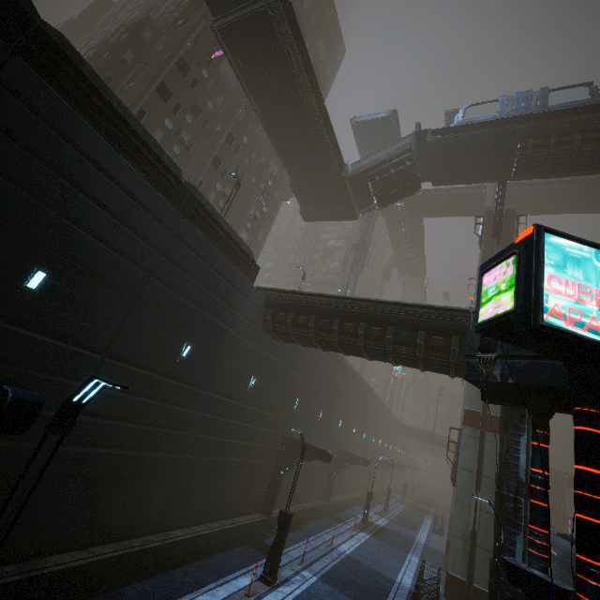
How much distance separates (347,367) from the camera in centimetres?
3316

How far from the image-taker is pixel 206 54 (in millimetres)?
24000

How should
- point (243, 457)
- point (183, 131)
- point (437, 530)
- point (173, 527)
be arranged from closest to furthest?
point (173, 527)
point (243, 457)
point (183, 131)
point (437, 530)

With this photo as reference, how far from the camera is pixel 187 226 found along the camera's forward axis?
12344 mm

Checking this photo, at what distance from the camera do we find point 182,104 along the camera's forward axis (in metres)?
22.7

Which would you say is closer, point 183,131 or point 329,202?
point 183,131

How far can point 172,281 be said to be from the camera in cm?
1196

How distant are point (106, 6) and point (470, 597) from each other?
8825 centimetres

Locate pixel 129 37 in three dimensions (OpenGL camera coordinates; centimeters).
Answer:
(-1310, 2017, -2309)

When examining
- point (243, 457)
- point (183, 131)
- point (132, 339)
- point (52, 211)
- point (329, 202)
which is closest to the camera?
point (52, 211)

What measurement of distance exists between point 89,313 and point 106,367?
1885 millimetres

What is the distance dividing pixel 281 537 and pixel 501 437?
1016 cm

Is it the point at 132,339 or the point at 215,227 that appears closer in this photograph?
the point at 132,339

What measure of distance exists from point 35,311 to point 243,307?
8714mm

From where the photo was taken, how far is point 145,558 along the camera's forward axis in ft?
35.5

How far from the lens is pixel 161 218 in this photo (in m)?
11.3

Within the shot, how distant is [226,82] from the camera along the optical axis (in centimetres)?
2752

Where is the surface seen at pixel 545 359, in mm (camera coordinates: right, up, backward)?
(4769, -1158, -5836)

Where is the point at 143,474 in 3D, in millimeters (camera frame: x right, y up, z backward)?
(-6146, -6884, -11812)

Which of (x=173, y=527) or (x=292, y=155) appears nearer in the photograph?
(x=173, y=527)

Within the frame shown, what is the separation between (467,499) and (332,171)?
25.6 meters

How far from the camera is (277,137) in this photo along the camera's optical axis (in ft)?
81.3

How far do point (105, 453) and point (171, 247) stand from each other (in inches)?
303
